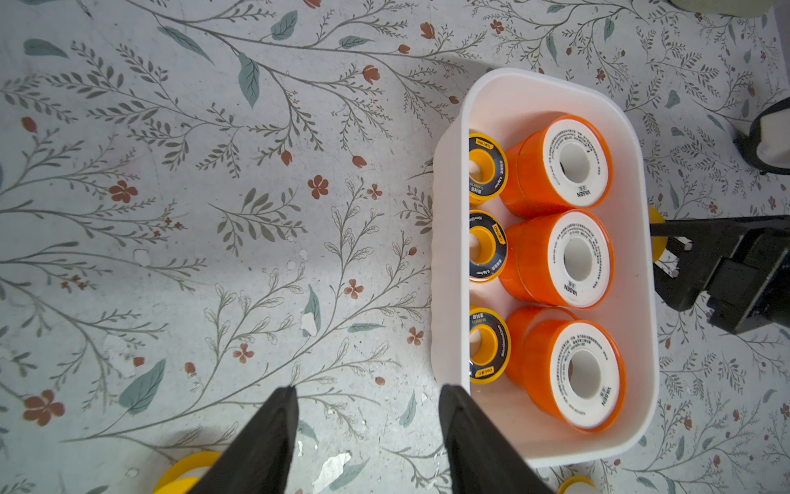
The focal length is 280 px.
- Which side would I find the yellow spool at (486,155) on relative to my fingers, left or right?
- The answer is right.
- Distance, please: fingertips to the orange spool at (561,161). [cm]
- Around 23.8cm, I'd say.
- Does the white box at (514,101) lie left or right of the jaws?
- Easy: right.
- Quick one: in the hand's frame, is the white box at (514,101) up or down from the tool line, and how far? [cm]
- Go 8.4cm up.
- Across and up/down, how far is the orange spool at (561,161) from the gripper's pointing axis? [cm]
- Move the gripper 15.6cm right and 4.1cm up.
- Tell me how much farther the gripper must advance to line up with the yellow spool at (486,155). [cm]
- Approximately 17.1cm.
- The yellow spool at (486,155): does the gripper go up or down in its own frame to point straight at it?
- You'd move up.
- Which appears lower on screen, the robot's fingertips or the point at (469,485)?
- In the frame, the point at (469,485) appears lower than the robot's fingertips.
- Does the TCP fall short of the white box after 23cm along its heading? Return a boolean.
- False
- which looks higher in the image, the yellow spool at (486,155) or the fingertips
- In the image, the yellow spool at (486,155) appears higher than the fingertips.
